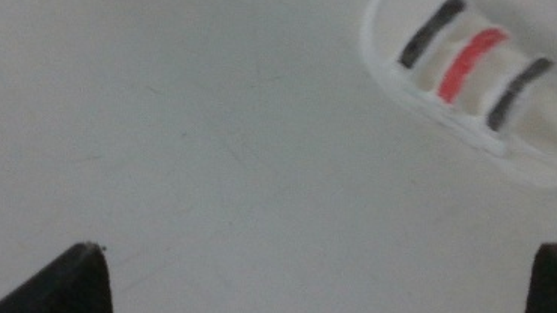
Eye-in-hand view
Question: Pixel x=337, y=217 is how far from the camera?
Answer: Pixel x=337, y=217 sits about 31.7cm away.

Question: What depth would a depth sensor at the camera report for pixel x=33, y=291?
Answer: Around 9.8cm.

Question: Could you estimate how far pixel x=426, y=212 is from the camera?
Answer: It's 32.1cm away.

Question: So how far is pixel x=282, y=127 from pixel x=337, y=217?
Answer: Looks like 4.9cm.

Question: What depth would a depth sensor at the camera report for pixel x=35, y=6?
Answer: About 30.5cm from the camera.

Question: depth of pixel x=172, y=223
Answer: I'd estimate 31.2cm.

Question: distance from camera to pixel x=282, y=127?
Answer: Roughly 31.6cm from the viewpoint.

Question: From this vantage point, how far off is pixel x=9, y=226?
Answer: 30.6cm.

